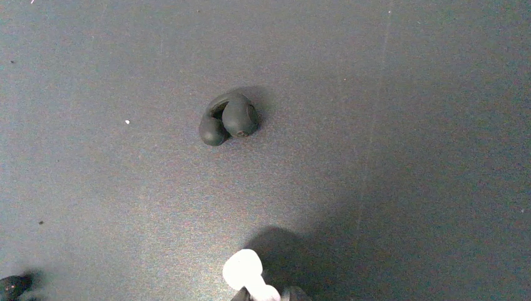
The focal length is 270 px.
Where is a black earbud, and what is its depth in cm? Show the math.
Position in the image: (229, 119)
Edge pixels: (199, 126), (254, 108)
Size in pixels = √((254 - 199)² + (126 - 108)²) = 58 px
Real size ≈ 2.5 cm
Depth = focal length · real size / size in pixels = 270 · 2.5 / 58 = 11.6 cm
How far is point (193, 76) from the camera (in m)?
0.13
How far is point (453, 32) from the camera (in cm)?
10.1
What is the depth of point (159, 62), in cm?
14.1
